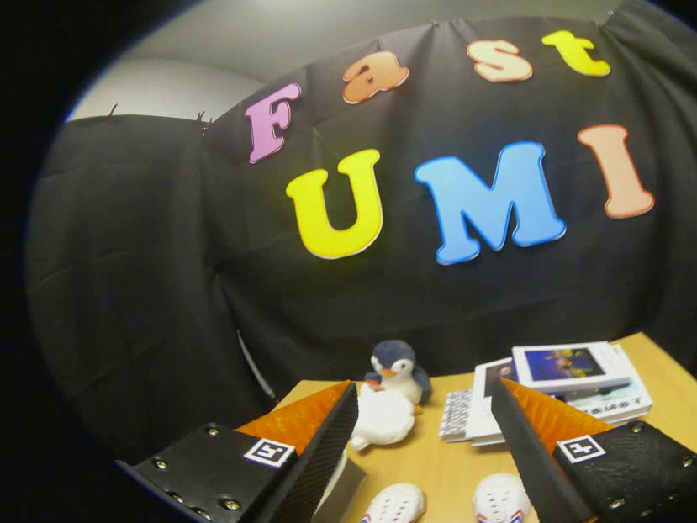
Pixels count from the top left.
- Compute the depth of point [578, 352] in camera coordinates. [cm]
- around 40 cm
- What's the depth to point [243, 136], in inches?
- around 43 in
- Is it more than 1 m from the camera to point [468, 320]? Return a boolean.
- false
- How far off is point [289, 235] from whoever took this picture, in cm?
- around 96 cm
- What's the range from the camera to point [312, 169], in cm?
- around 90 cm
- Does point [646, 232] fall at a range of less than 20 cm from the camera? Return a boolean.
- false
